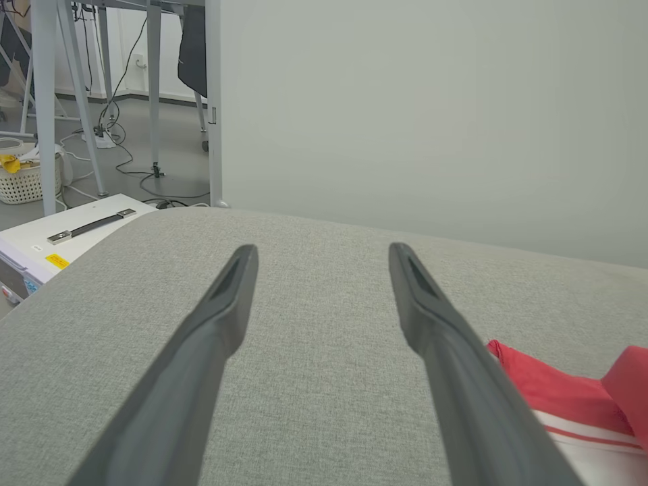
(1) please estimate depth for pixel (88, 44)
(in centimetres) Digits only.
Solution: 192.9
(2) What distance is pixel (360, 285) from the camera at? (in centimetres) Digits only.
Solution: 34.3
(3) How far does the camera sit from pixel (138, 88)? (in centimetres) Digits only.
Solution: 236.3
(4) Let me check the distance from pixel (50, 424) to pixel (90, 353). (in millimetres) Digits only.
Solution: 56
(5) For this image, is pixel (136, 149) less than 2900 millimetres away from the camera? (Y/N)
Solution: Y
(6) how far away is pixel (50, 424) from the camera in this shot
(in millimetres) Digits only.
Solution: 191
